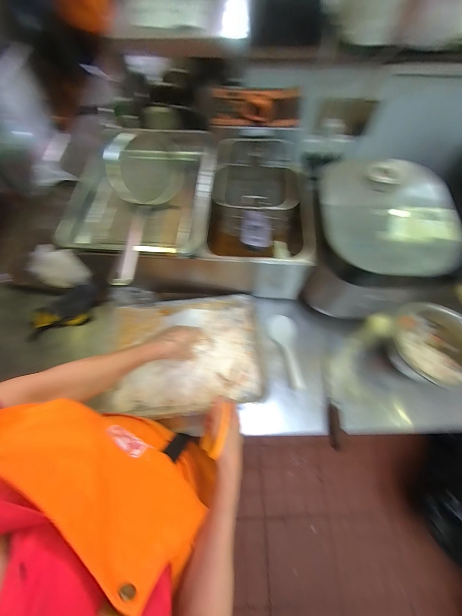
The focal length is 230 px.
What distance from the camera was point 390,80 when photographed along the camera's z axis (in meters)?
0.62

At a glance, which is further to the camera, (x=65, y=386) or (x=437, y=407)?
(x=437, y=407)

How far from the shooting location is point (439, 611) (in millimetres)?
861

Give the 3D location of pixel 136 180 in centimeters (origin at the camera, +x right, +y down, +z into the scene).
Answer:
(-24.9, -33.5, 64.8)

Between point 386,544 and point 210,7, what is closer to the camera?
point 210,7

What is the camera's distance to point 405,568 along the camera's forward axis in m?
0.96

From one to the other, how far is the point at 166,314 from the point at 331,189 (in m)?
0.49

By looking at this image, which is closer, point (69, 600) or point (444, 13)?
point (69, 600)

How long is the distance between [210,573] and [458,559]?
4.310ft

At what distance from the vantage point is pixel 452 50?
57.1cm

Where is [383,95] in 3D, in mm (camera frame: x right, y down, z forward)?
(411, -564, 649)

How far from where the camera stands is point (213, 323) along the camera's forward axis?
64.4 cm

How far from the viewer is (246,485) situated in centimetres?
115.0

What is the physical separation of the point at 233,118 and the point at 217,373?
0.63 m

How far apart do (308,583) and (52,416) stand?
1470 mm

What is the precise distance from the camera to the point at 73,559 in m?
0.17

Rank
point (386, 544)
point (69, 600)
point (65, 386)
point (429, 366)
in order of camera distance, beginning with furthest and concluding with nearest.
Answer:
point (386, 544) → point (429, 366) → point (65, 386) → point (69, 600)

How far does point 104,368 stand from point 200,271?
1.051 feet

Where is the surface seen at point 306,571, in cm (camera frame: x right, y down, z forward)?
(35.4, 123.5, 101.6)

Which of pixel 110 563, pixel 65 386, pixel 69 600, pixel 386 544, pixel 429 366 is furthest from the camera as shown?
pixel 386 544

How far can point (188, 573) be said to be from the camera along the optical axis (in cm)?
30.9

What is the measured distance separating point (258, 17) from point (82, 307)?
860 millimetres

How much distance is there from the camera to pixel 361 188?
510 mm
